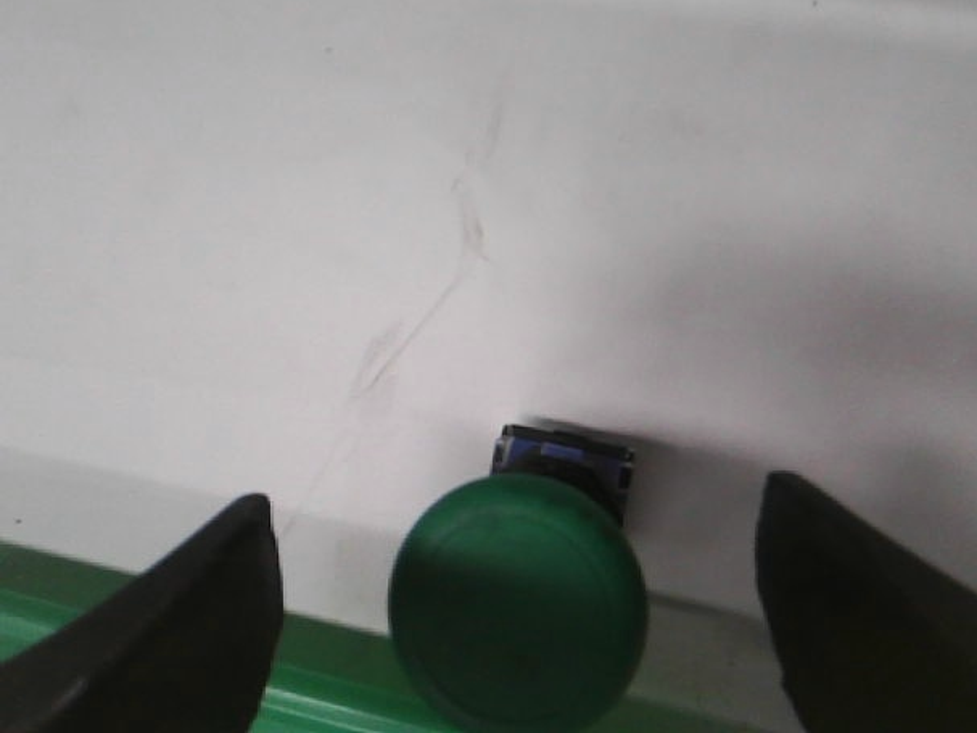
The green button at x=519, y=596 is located 0.7 cm from the end effector's fingertips.
